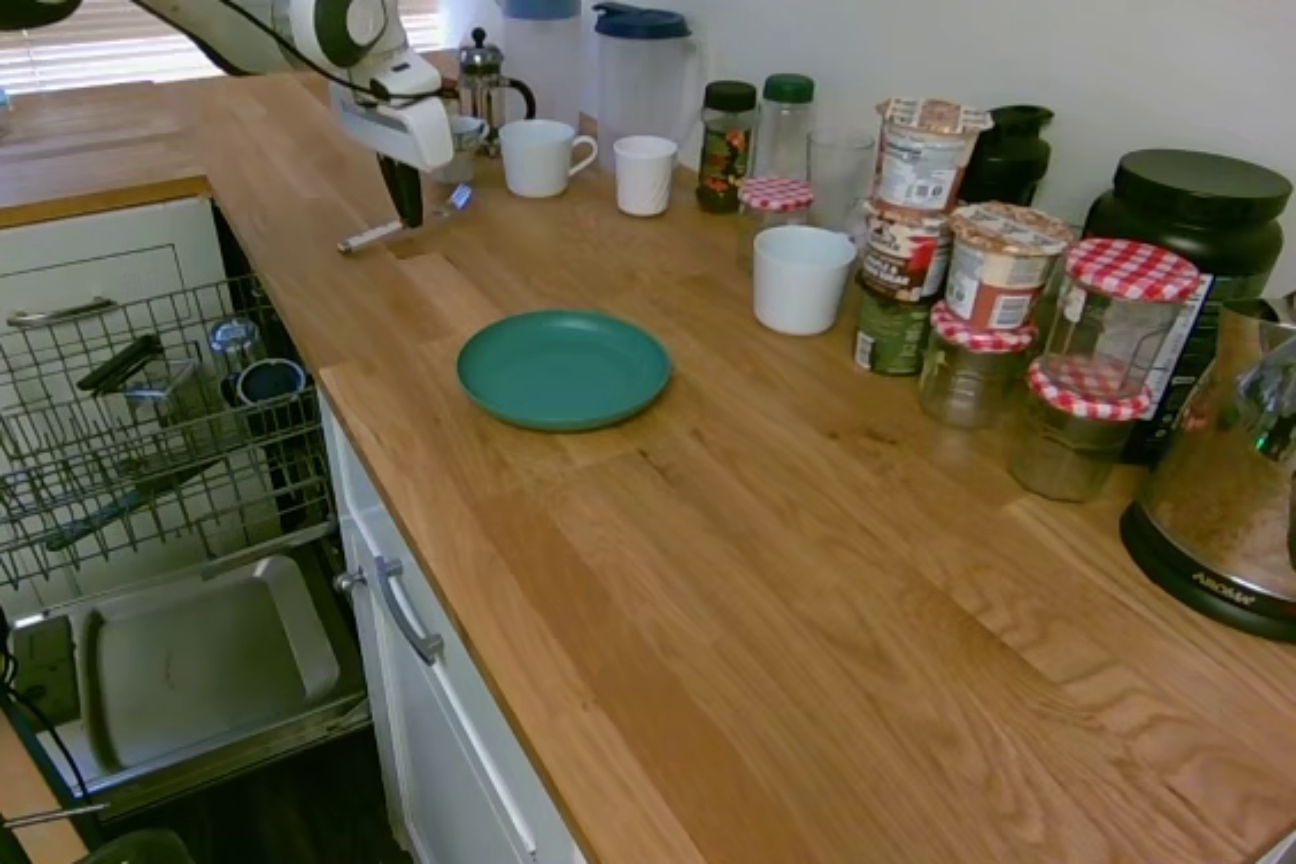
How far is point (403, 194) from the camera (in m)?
1.07
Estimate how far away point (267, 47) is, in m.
0.86
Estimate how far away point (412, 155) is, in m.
0.98
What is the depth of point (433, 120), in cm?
95.5
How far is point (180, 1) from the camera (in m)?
0.80
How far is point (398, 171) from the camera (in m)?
1.05
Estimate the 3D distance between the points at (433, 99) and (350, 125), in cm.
16.3
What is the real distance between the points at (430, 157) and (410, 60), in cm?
10.5
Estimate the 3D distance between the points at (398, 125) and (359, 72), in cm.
6.8
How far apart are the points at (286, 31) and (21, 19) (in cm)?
36.6
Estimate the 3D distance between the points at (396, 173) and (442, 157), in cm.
10.3
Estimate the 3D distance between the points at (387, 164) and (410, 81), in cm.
14.9
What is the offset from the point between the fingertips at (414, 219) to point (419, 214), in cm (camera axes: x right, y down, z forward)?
0.8, -0.4, -1.2
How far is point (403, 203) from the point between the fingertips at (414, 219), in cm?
3.1
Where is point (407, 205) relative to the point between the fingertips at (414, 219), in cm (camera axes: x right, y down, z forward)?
-0.3, -1.1, -3.2
